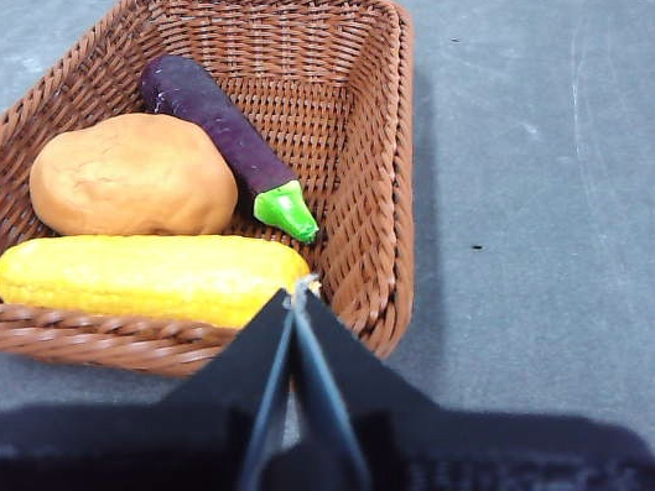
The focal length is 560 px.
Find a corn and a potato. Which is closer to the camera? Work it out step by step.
Corn: at (214, 280), depth ~ 21.0 cm
Potato: at (133, 175), depth ~ 23.3 cm
Comparison: 21.0 < 23.3
Answer: corn
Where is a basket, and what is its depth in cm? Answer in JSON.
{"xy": [313, 64], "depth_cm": 38.9}
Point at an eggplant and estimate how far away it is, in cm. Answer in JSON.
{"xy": [176, 88], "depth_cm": 31.1}
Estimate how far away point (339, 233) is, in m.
0.26
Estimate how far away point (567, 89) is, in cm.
40.2
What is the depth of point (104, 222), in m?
0.23
